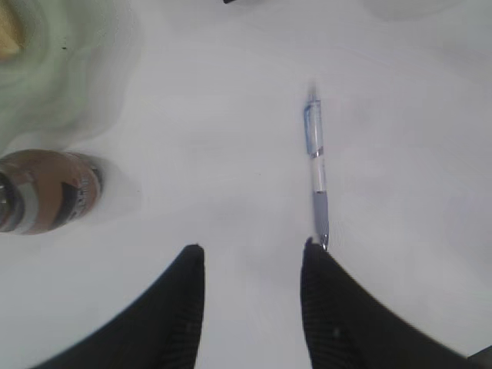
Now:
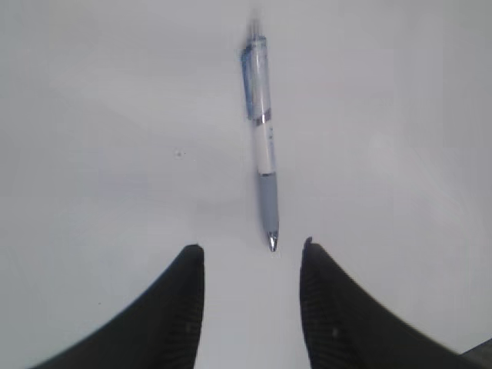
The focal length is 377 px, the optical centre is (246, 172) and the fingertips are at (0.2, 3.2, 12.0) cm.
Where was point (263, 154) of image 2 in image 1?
[317, 177]
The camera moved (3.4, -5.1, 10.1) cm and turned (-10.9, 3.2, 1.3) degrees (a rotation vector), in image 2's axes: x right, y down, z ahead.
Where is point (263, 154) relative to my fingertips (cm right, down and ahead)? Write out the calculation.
Same point in image 1: (317, 177)
Lens distortion: small
Without the rotation = (317, 177) rotated by (10.9, -3.2, -1.3) degrees = (296, 103)
Disparity in y = 103 - 154 = -51 px
Pixels from centre = 103 - 172 = -69 px
Depth = (focal length · move down - pixels from centre · move ahead) / disparity = (377 · (-5.1) - (-69) · 10.1) / (-51) = (-1922.7 - (-696.9)) / (-51) = -1225.8 / (-51) = 24.0 cm
Right of the camera = (x - centre x) · depth / focal length = (263 - 246) · 24.0 / 377 = 1.1 cm
Down from the camera = (y - centre y) · depth / focal length = (154 - 172) · 24.0 / 377 = -1.1 cm
From the fingertips = (right, down, depth) - fingertips = (1.1, -1.1, 24.0) - (0.2, 3.2, 12.0) = (0.9, -4.3, 12.0) cm
Between the fingers? no
